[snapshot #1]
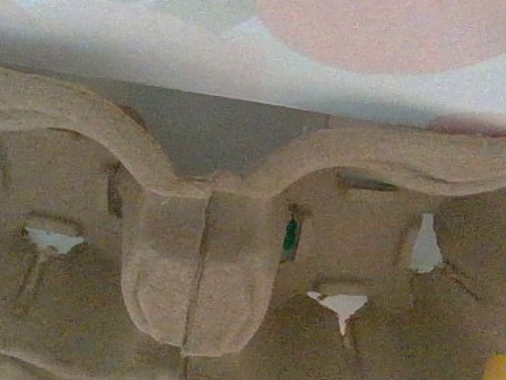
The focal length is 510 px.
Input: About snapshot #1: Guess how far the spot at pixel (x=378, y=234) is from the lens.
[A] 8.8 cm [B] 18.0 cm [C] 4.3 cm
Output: B
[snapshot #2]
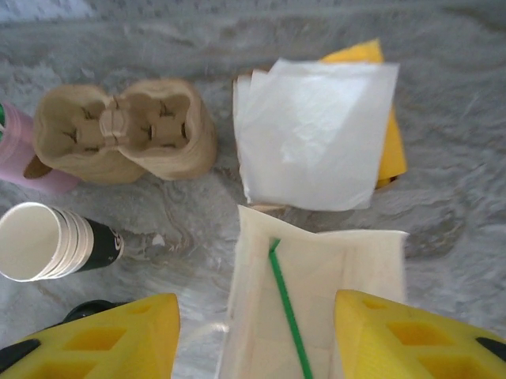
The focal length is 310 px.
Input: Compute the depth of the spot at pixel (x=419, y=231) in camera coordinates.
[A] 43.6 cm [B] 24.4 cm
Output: A
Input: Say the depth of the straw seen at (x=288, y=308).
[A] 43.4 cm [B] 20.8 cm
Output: A
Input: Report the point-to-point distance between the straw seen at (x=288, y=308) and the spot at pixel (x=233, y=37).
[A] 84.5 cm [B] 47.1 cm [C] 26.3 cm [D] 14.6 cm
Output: B
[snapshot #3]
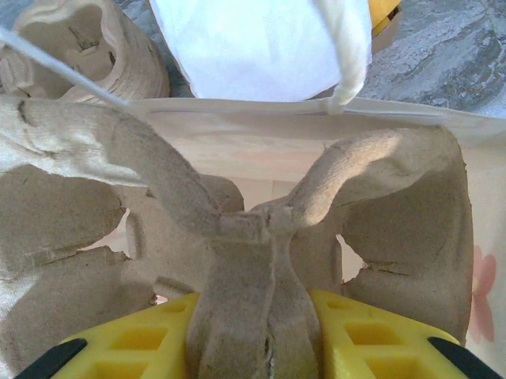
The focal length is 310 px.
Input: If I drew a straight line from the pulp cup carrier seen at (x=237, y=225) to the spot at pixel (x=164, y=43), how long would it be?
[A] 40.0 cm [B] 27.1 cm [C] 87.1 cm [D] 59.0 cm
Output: A
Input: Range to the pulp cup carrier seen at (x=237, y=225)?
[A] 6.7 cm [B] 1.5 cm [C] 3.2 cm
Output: A
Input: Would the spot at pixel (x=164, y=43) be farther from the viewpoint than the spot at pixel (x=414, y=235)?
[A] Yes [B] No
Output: A
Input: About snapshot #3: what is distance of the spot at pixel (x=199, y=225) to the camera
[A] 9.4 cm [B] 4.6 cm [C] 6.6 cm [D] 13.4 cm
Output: C
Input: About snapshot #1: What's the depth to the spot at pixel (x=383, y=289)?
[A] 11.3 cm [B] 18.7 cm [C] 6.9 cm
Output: B
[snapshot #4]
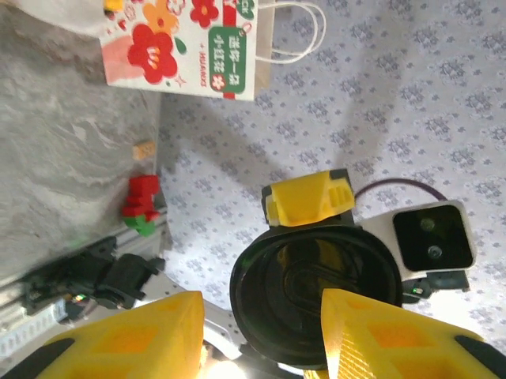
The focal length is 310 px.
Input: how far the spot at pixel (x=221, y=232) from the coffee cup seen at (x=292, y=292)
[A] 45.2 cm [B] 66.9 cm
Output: B
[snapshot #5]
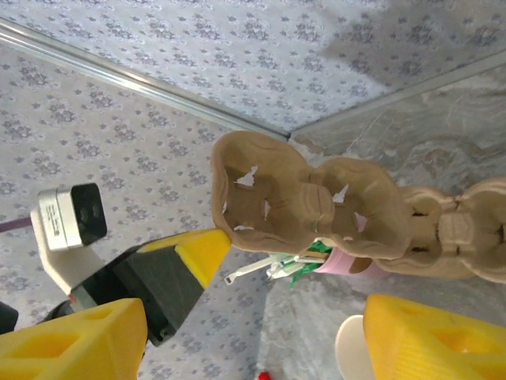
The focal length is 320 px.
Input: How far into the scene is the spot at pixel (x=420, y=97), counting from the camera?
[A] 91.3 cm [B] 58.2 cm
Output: B
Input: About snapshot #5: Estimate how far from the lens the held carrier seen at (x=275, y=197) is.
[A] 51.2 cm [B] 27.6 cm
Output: B
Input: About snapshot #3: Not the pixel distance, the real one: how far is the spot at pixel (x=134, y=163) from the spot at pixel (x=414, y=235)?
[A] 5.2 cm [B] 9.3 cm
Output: B
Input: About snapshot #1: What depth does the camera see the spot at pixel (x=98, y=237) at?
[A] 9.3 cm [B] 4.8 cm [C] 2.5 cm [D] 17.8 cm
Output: D
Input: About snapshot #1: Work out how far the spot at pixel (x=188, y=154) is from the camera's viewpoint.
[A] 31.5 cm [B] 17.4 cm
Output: B
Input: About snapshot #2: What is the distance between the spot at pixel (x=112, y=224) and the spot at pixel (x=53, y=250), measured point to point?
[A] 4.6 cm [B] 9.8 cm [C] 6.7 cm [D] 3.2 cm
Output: B
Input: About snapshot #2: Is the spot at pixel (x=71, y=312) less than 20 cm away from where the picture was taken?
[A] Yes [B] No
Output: B
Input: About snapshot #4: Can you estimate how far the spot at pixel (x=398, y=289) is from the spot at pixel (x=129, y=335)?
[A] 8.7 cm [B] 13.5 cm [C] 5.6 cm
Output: B
